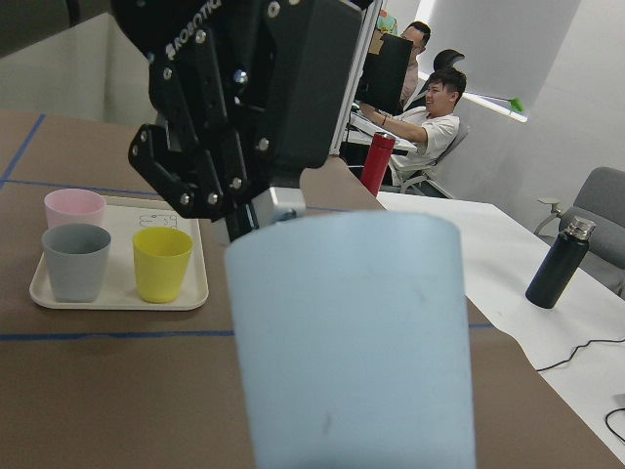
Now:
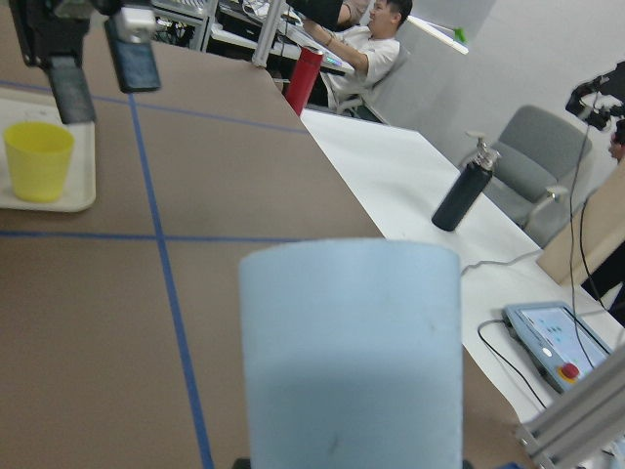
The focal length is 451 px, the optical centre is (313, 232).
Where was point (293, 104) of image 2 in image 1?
[369, 187]
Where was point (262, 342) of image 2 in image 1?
moved
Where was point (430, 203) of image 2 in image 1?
[520, 278]
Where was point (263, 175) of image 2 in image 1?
hidden
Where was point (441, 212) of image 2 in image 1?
[536, 287]
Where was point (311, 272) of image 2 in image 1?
moved
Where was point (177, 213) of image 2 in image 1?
hidden
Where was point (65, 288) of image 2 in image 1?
[190, 390]
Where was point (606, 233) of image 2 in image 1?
out of view
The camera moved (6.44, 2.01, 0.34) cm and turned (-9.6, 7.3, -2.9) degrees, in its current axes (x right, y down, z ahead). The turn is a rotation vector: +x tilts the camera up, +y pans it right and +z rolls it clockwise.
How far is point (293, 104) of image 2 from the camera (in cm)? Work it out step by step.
Same point in image 1: (369, 187)
Lens distortion: small
With the camera's turn undone = (369, 187) rotated by (9.6, -7.3, 2.9) degrees = (316, 111)
Parallax in x = 316 − 293 = 23 px
Pixels from centre = 316 − 313 = 3 px
Depth = (focal length × move right − pixels from centre × move ahead) / parallax = (451 × 6.44 − 3 × 0.34) / 23 = (2904.44 − 1.02) / 23 = 2903.42 / 23 = 126.2 cm
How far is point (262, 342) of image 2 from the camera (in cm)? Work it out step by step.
Same point in image 1: it moved, so can't triangulate
Depth by eye ≈ 11.0 cm
